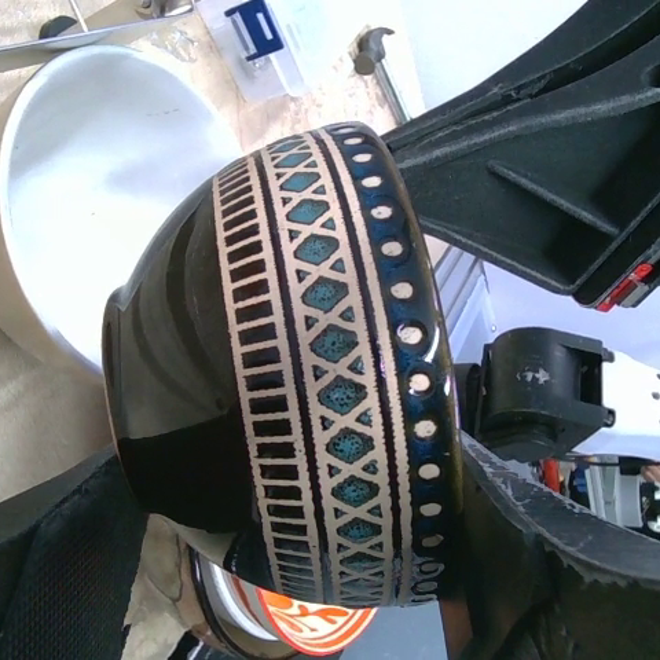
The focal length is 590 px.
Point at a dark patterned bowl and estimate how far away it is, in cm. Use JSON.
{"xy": [279, 360], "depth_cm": 9.1}
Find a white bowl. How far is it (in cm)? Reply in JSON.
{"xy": [105, 143], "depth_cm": 22.8}
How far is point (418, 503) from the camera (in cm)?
9.4
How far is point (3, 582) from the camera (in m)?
0.08
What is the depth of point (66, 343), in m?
0.16
